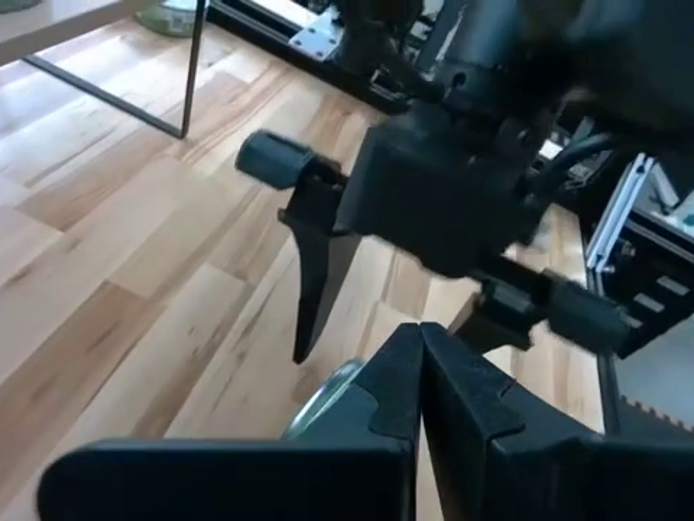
Is the spot at <152, 310> more than 17 in from where the picture was taken?
No.
Next: the spot at <7, 481> or the spot at <22, 246>, which is closer to the camera?
spot at <7, 481>
Compared with the spot at <273, 339>, is the spot at <483, 84> closer to the camera?
Yes.
Where along the depth axis is the spot at <90, 120>, counting from the camera, in inches? Just the number.
16
What is the true 3D distance from the spot at <22, 246> to the spot at <7, 481>, in inches? Just the number.
6
Find the depth of the spot at <97, 109>. Give it in inches. Just the number.
17
